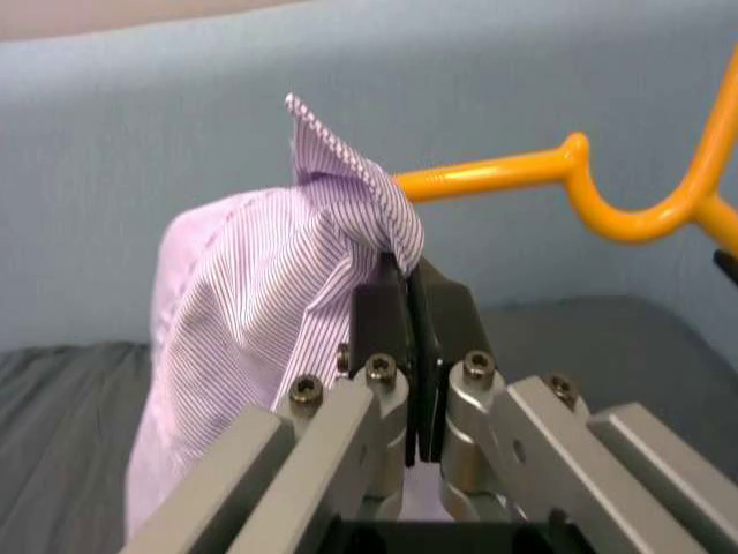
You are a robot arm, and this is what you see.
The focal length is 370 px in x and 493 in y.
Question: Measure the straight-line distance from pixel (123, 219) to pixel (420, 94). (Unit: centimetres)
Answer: 48.6

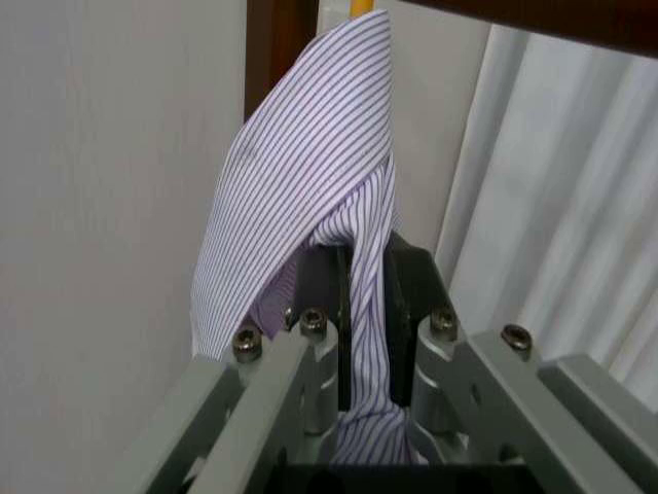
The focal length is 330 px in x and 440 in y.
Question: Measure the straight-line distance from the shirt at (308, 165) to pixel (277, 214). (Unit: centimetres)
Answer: 2.0

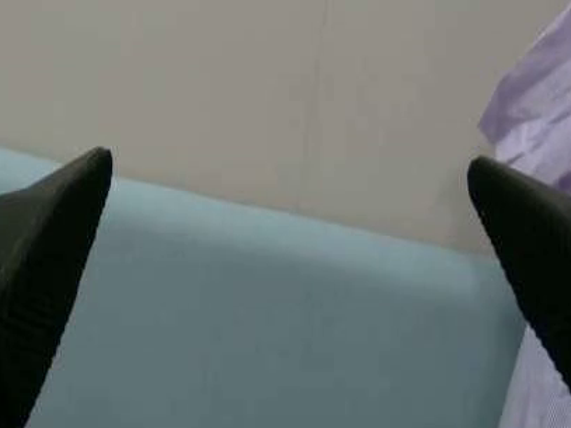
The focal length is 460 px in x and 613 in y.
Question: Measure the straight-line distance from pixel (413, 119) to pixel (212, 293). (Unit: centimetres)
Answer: 39.3

